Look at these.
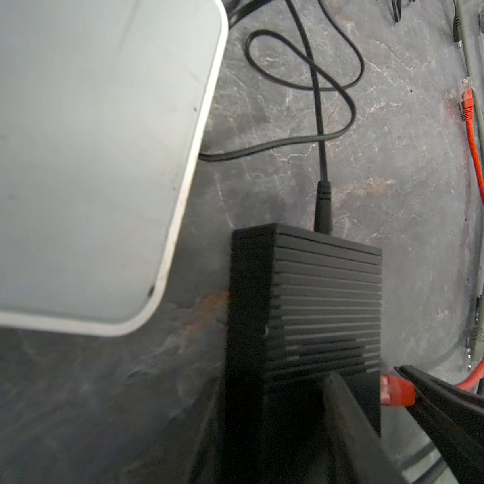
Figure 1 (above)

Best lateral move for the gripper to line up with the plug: right.
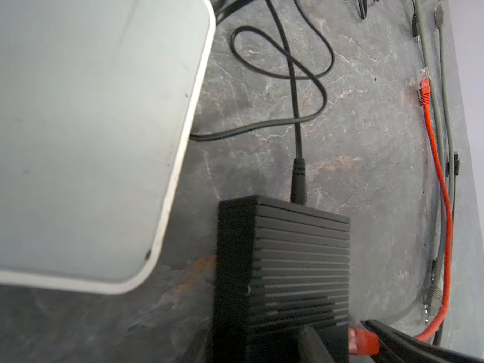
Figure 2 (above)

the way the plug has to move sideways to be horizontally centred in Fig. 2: left.
